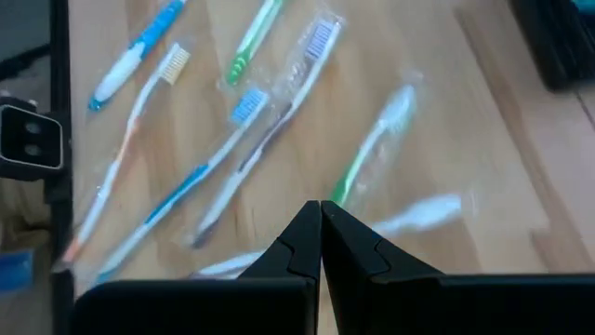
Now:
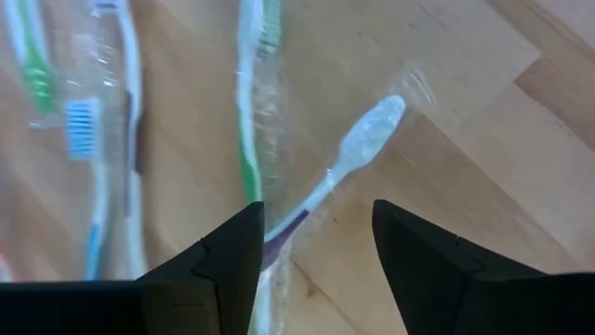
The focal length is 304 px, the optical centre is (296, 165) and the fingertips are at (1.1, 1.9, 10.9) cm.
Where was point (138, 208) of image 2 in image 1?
[247, 171]
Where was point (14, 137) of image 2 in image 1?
[192, 84]
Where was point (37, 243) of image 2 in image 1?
[151, 151]
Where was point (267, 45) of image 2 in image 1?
[396, 131]
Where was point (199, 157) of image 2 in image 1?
[309, 165]
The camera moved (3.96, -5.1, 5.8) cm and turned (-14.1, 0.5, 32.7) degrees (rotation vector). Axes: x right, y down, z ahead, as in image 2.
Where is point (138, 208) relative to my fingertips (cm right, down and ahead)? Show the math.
Match in image 1: (247, 171)
Lens distortion: small
With the camera's turn undone = (247, 171) rotated by (14.1, -0.5, -32.7) degrees = (234, 126)
Parallax in x = 234 - 138 = 96 px
Pixels from centre = 234 - 296 = -62 px
Depth = (focal length * move right - pixels from centre * move ahead) / parallax = (304 * 3.96 - (-62) * 5.8) / 96 = (1203.84 - (-359.6)) / 96 = 1563.44 / 96 = 16.3 cm
Right of the camera = (x - centre x) * depth / focal length = (138 - 296) * 16.3 / 304 = -8.5 cm
Down from the camera = (y - centre y) * depth / focal length = (208 - 165) * 16.3 / 304 = 2.3 cm
From the fingertips = (right, down, depth) - fingertips = (-8.5, 2.3, 16.3) - (1.1, 1.9, 10.9) = (-9.6, 0.4, 5.4) cm
Between the fingers? no
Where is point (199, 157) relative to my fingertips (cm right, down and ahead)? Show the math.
Match in image 1: (309, 165)
Lens distortion: small
With the camera's turn undone = (309, 165) rotated by (14.1, -0.5, -32.7) degrees = (283, 86)
Parallax in x = 283 - 199 = 84 px
Pixels from centre = 283 - 296 = -13 px
Depth = (focal length * move right - pixels from centre * move ahead) / parallax = (304 * 3.96 - (-13) * 5.8) / 84 = (1203.84 - (-75.4)) / 84 = 1279.24 / 84 = 15.2 cm
Right of the camera = (x - centre x) * depth / focal length = (199 - 296) * 15.2 / 304 = -4.8 cm
Down from the camera = (y - centre y) * depth / focal length = (157 - 165) * 15.2 / 304 = -0.4 cm
From the fingertips = (right, down, depth) - fingertips = (-4.8, -0.4, 15.2) - (1.1, 1.9, 10.9) = (-5.9, -2.3, 4.3) cm
Between the fingers? no
